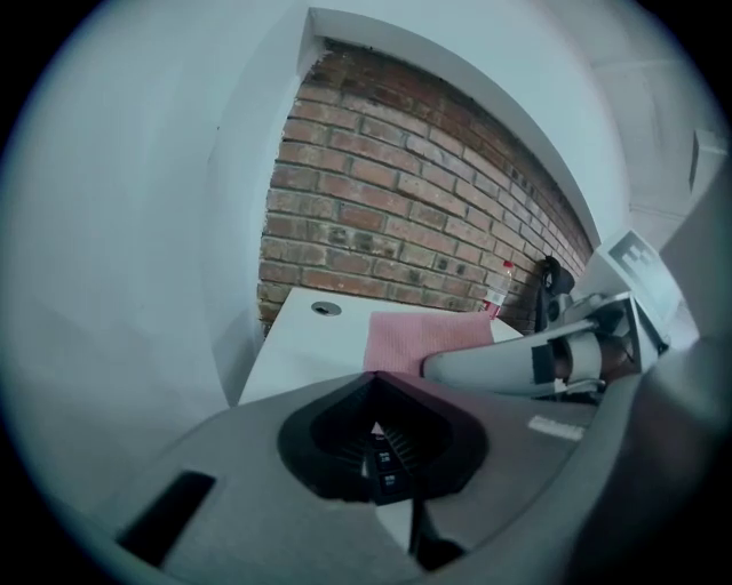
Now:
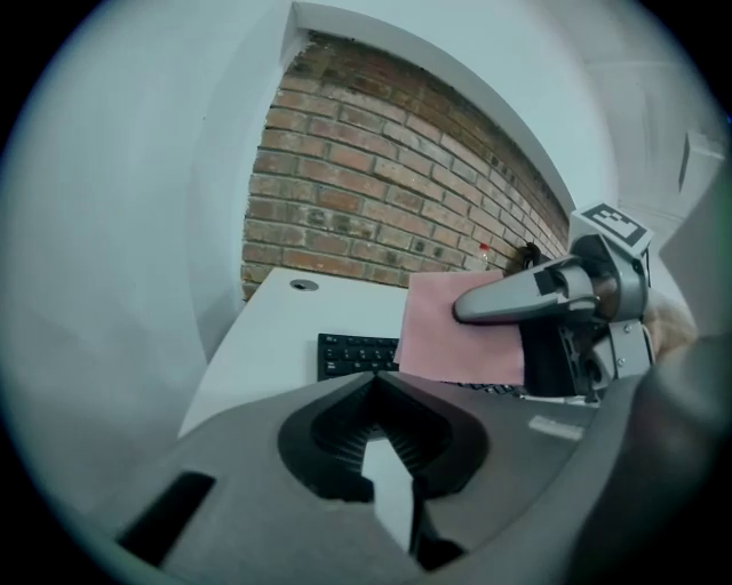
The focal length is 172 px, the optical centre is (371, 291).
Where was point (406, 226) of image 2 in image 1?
[429, 244]
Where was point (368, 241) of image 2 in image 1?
[391, 260]
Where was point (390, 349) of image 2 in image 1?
hidden
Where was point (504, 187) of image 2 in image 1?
[524, 200]
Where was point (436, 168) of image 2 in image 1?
[459, 183]
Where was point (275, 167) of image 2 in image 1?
[294, 182]
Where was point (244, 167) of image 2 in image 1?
[261, 180]
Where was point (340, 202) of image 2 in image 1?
[362, 220]
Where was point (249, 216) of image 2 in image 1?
[267, 233]
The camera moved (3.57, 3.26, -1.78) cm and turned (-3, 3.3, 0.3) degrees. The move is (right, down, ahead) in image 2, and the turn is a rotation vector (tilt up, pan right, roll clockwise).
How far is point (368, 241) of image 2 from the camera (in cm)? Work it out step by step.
Match in image 1: (391, 260)
Lens distortion: small
Without the rotation = (391, 260) rotated by (3, -3.3, -0.3) degrees = (381, 251)
Shift in x = 381 − 368 = 13 px
Pixels from centre = 381 − 371 = 10 px
Depth = (focal length × move right − pixels from centre × move ahead) / shift = (172 × 3.57 − 10 × (-1.78)) / 13 = (614.04 − (-17.8)) / 13 = 631.84 / 13 = 48.6 cm
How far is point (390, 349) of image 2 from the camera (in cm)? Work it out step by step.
Match in image 1: hidden, so can't triangulate
Depth by eye ≈ 21.8 cm
